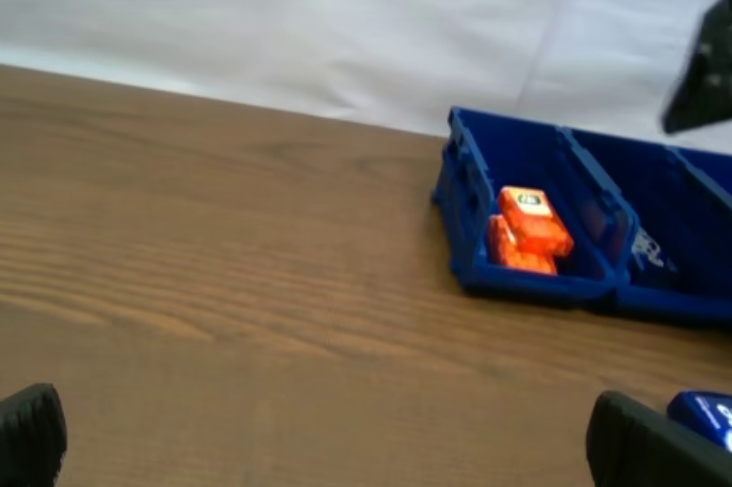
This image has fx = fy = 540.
1. Which way is the blue three-part tray at (716,246) from the fingertips, left or right, and how far, in m? A rough figure will do. Reply in plain English.
The lateral offset of the blue three-part tray at (716,246) from the gripper fingertips is 0.28 m right.
